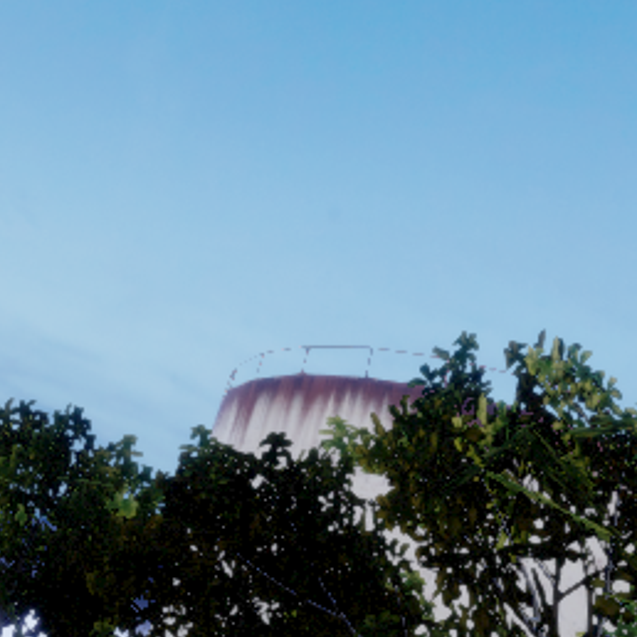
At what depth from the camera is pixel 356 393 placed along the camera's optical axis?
254 ft

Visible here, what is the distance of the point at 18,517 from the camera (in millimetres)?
19087

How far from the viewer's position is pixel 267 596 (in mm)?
10699

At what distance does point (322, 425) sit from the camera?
255 feet

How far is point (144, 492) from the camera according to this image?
1811 cm

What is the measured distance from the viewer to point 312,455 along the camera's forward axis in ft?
39.3

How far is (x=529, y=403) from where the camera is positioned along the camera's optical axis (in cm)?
985

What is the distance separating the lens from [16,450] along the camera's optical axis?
56.8 feet

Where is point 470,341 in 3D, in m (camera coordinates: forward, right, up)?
(11.50, 1.99, -0.19)

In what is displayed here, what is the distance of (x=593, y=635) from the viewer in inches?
379
